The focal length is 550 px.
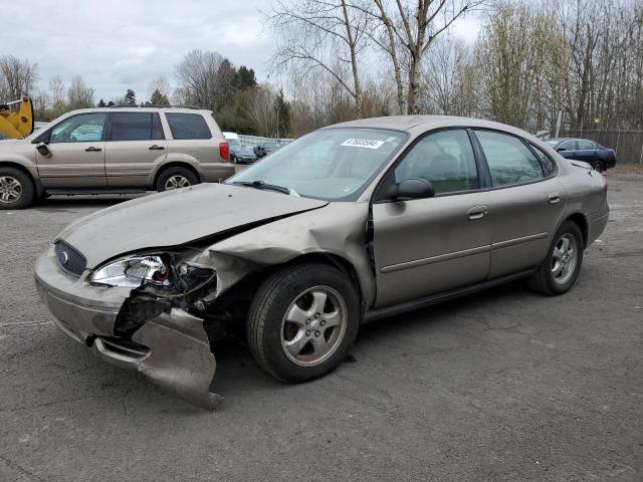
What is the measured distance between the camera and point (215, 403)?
2.88 meters

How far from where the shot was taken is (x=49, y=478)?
2328 millimetres

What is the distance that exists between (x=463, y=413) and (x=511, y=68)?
32.1 metres

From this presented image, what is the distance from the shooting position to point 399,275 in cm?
355

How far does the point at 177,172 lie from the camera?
388 inches

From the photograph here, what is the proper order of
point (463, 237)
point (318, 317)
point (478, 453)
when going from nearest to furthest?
point (478, 453)
point (318, 317)
point (463, 237)

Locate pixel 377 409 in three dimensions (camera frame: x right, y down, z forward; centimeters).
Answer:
(30, 90, 293)

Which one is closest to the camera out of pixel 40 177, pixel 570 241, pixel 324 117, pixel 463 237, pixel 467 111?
pixel 463 237

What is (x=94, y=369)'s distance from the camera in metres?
3.33

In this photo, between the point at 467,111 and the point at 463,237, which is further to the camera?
the point at 467,111

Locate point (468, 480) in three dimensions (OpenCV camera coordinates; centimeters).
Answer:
(63, 103, 235)

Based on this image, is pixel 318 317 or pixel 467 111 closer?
pixel 318 317

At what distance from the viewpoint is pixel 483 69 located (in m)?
32.7

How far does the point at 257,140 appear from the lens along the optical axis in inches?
2013

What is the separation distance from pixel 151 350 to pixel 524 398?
204cm

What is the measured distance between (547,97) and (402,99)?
1987 centimetres

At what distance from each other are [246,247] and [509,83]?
31992 mm

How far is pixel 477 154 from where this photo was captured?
420 centimetres

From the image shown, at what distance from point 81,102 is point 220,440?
229 feet

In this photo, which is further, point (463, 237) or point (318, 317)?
point (463, 237)

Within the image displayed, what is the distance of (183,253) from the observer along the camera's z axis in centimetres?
293

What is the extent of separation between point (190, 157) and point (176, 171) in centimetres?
37

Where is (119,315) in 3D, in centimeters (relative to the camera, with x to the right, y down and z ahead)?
(-100, 37, 271)
